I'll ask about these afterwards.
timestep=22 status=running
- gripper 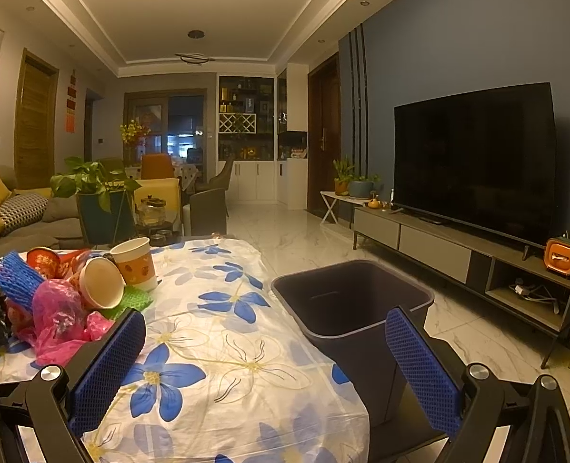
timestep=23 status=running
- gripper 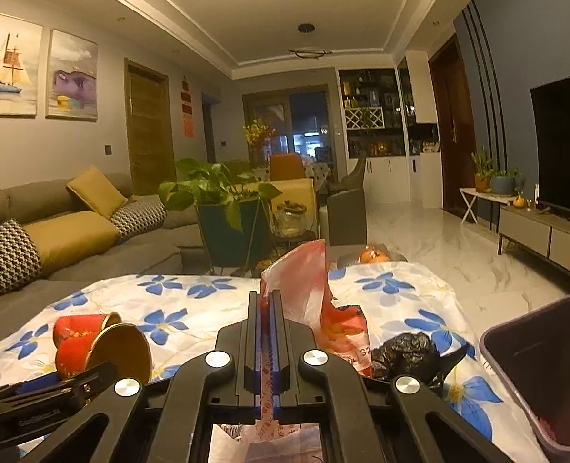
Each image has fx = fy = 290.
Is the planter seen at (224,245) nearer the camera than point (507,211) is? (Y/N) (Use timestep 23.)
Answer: Y
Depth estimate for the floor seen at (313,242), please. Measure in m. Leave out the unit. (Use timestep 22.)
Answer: 2.85
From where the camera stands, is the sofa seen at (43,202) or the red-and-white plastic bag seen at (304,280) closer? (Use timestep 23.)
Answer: red-and-white plastic bag
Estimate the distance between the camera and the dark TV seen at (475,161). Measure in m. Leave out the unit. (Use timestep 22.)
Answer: 1.47
